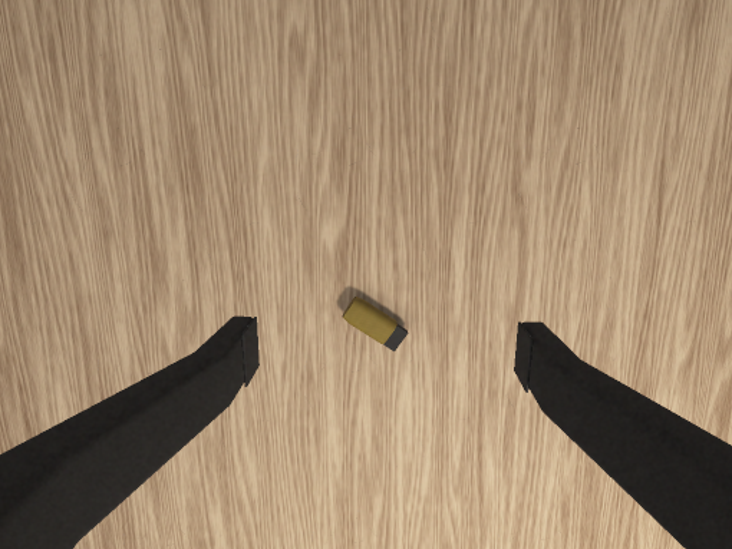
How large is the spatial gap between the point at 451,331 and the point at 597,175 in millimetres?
148

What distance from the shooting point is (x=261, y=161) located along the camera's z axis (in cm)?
31.8

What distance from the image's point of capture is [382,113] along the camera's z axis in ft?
1.012

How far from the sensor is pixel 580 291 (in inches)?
13.31

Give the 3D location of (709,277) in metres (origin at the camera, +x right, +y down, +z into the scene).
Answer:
(0.246, 0.002, 0.334)

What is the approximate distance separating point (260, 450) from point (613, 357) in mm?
276

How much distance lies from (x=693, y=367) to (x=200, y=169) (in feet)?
1.260

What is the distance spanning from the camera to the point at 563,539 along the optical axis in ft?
1.293

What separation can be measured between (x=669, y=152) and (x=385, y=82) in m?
0.196

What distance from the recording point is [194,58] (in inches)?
11.88

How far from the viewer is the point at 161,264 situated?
33.8 centimetres

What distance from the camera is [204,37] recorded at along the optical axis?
298mm

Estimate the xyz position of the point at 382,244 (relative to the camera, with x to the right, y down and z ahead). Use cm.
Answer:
(1.2, -2.1, 33.1)

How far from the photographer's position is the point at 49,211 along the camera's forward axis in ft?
1.080
